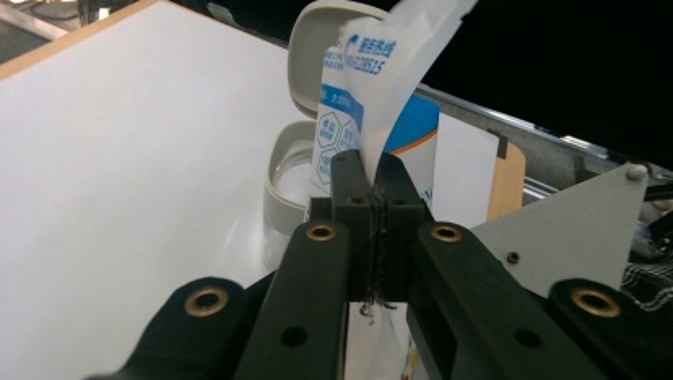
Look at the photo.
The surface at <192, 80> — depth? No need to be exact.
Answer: The z-distance from the camera to the surface at <192, 80> is 412 mm.
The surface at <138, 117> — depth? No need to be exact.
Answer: The z-distance from the camera to the surface at <138, 117> is 360 mm.
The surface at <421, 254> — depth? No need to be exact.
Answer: The z-distance from the camera to the surface at <421, 254> is 75 mm.
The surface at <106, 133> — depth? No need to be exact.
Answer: The z-distance from the camera to the surface at <106, 133> is 339 mm.
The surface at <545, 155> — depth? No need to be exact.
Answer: The z-distance from the camera to the surface at <545, 155> is 1479 mm.
